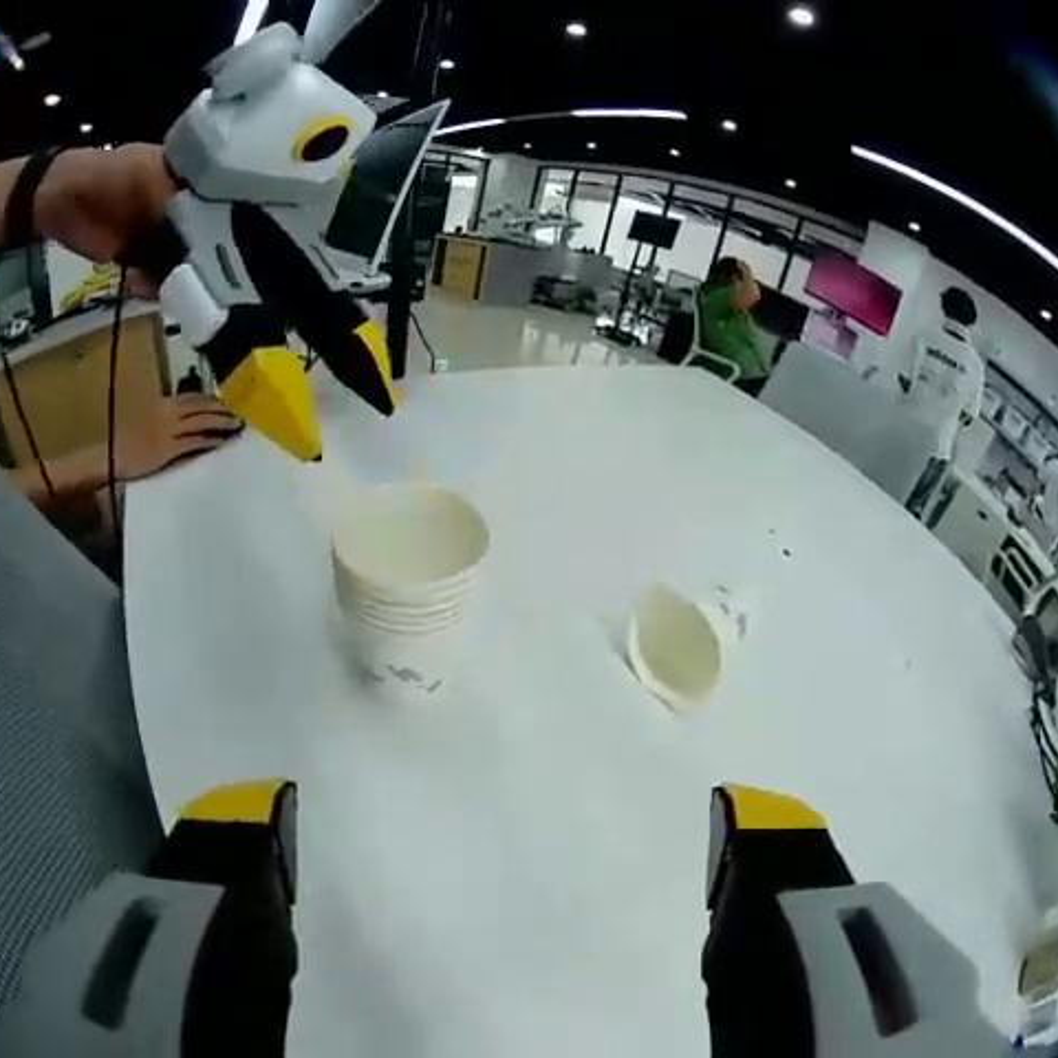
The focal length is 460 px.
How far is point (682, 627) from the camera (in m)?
0.267
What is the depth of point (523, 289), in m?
4.235
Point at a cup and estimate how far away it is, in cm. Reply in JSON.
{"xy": [406, 541], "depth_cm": 21.0}
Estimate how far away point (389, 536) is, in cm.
20.8
